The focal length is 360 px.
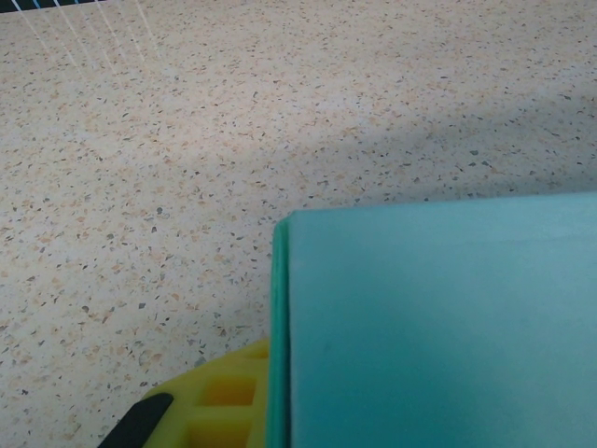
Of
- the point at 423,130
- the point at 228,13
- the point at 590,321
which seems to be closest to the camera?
the point at 590,321

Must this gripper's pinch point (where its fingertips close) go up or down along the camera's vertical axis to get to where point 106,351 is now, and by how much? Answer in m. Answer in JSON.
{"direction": "down", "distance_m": 0.018}

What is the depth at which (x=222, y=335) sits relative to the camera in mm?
147

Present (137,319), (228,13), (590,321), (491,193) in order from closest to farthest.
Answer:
(590,321) < (137,319) < (491,193) < (228,13)

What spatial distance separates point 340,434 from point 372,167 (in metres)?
0.162

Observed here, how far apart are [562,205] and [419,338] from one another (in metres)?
0.029

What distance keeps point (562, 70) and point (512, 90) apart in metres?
0.040

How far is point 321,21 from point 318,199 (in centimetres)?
18.3

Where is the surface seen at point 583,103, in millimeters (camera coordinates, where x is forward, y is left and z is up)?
(210, -167, 70)

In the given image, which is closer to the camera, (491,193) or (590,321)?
(590,321)

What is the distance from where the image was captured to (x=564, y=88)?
219 mm

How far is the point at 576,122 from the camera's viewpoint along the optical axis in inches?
7.95

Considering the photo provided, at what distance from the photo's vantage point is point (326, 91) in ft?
0.770

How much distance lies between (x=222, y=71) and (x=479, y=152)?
17.9cm

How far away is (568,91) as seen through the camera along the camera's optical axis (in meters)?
0.217

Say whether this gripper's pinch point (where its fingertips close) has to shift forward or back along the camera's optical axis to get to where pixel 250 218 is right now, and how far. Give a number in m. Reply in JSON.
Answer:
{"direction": "forward", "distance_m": 0.087}

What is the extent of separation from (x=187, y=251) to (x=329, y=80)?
14.8 centimetres

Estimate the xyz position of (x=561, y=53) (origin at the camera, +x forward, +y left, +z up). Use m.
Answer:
(0.240, -0.176, 0.113)

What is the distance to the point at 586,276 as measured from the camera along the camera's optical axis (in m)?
0.049

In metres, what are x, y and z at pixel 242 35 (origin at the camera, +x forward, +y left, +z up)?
(0.285, 0.044, 0.148)

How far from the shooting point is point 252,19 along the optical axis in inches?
11.80

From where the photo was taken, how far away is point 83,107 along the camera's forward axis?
0.245 metres

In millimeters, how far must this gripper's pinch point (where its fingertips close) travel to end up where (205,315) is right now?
73

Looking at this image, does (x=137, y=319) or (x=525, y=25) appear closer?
(x=137, y=319)

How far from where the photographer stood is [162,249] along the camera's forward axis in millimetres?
174

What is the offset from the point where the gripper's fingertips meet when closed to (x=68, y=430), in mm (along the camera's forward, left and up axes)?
(38, 85, -41)
